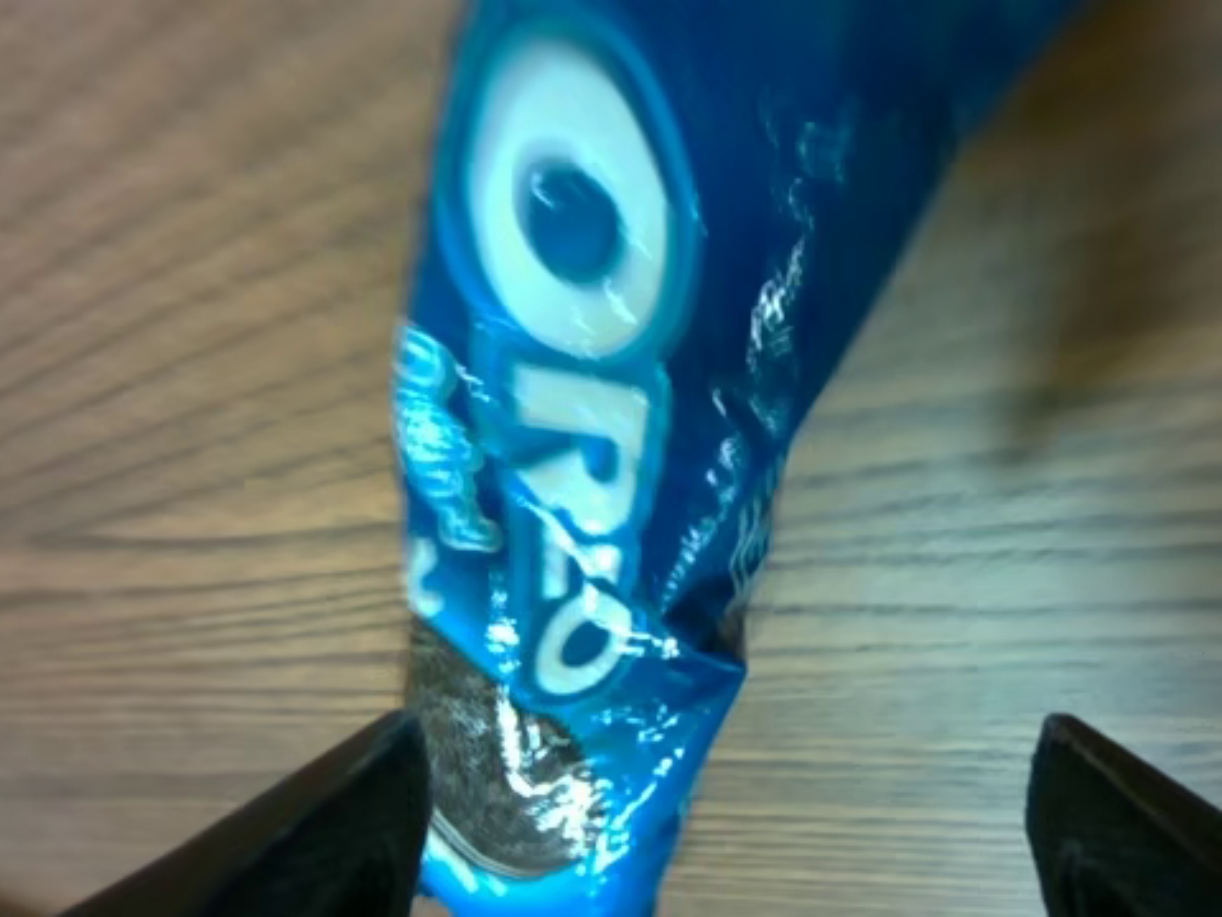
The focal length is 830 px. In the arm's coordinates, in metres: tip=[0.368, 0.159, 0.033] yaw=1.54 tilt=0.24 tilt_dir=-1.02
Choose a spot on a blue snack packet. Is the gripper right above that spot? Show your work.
Blue snack packet: pixel (696, 143)
Where the gripper would land: (778, 544)
Gap right in the picture ~ -0.008 m
Gap up in the picture ~ 0.063 m
Picture right, in the arm's axes = (cos(yaw), sin(yaw)) = (cos(1.54), sin(1.54)) = (0.031, 1.000)
Picture up, in the arm's axes = (-sin(yaw), cos(yaw)) = (-1.000, 0.031)
Move = gap right * picture right + gap up * picture up = -0.008 * (0.031, 1.000) + 0.063 * (-1.000, 0.031) = (-0.063, -0.006) m
New position = tip + move = (0.368, 0.159) + (-0.063, -0.006) = (0.305, 0.153) m
Distance to move = sqrt((-0.063)**2 + (-0.006)**2) = 0.063 m
Lined up (within 0.02 m)? 0.063 >= 0.02, so no
